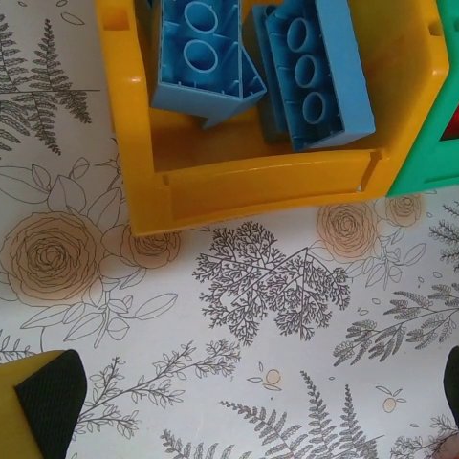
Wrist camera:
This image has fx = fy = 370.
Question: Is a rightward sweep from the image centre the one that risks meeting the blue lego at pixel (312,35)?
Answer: Yes

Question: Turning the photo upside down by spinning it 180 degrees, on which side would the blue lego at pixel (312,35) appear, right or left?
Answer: Left

